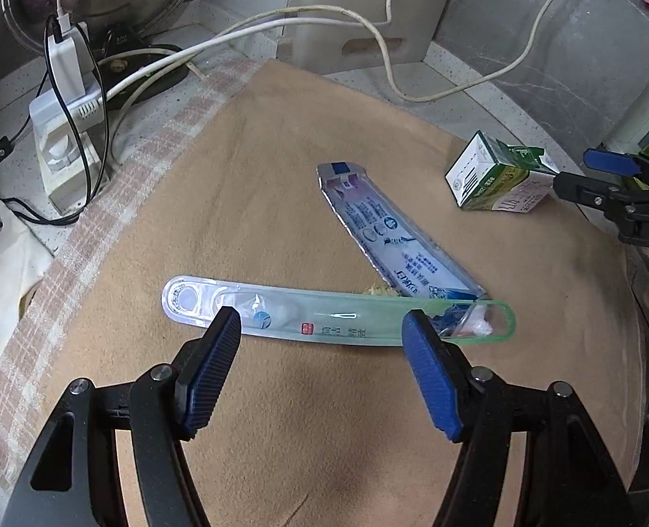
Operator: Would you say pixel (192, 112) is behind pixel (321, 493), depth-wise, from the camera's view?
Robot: yes
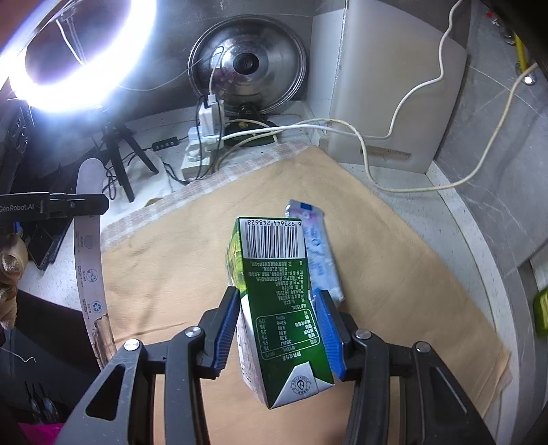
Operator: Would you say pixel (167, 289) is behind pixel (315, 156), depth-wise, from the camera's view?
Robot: no
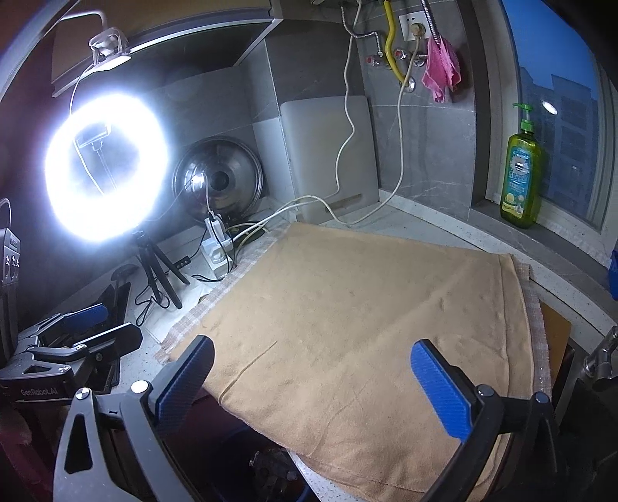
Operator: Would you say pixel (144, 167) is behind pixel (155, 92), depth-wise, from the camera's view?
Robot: no
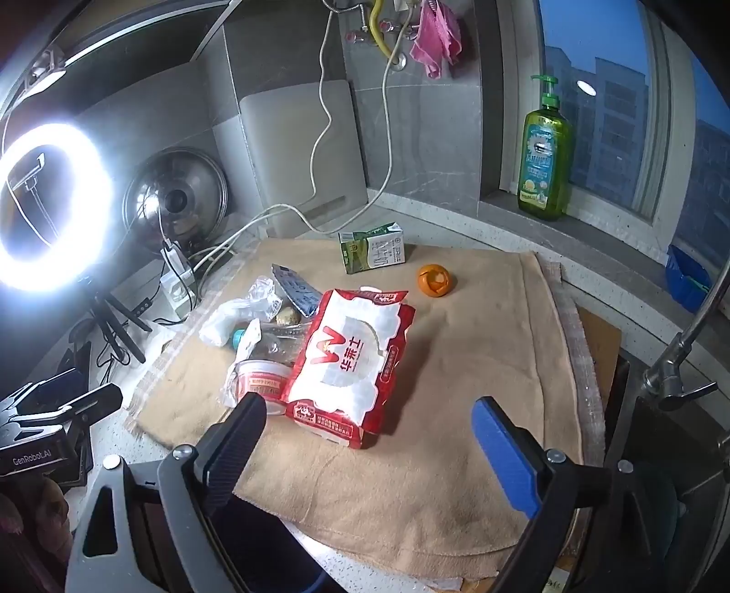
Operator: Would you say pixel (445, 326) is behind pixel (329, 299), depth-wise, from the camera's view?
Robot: yes
